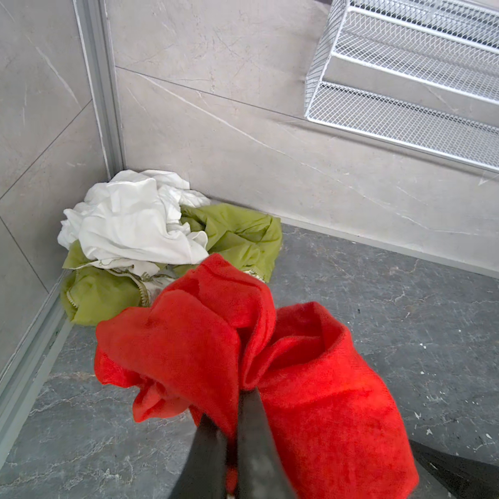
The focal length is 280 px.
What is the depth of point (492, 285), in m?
0.676
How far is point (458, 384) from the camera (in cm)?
51.3
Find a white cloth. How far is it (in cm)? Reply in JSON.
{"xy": [127, 229], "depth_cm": 39.8}
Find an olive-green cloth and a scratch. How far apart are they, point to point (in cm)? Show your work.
Olive-green cloth: at (122, 293), depth ≈ 38.4 cm
Scratch: at (44, 56), depth ≈ 37.7 cm
Difference in the image plane ≈ 31.8 cm
Depth difference = 38.4 − 37.7 = 0.7 cm
Distance = √(difference in the image plane² + depth difference²) = √(31.8² + 0.7²) = 31.8 cm
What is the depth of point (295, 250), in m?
0.624
